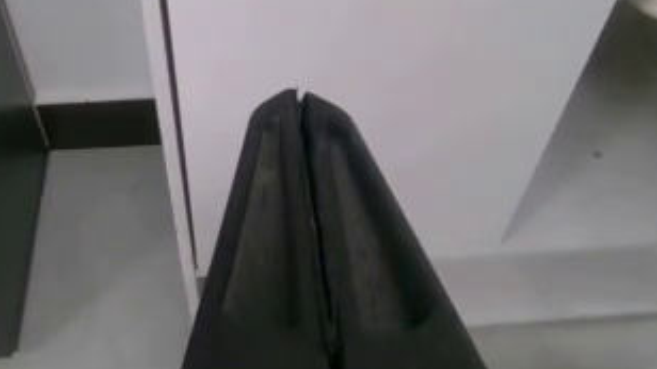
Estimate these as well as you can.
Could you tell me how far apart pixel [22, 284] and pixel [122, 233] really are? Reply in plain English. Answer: Taking depth into account, pixel [22, 284] and pixel [122, 233] are 4.6 inches apart.
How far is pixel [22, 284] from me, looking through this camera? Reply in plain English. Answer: Relative to the camera, pixel [22, 284] sits at a depth of 26.9 inches.
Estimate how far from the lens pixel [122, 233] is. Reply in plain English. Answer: The camera's distance to pixel [122, 233] comes out to 29.3 inches.
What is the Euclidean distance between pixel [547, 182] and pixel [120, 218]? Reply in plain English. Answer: As the crow flies, pixel [547, 182] to pixel [120, 218] is 17.4 inches.
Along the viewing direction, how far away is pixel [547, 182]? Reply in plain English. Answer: Pixel [547, 182] sits 25.9 inches from the camera.
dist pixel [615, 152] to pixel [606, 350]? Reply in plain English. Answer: A string stretched from pixel [615, 152] to pixel [606, 350] would measure 7.8 inches.
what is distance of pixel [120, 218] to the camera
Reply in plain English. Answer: Pixel [120, 218] appears at a camera distance of 29.8 inches.
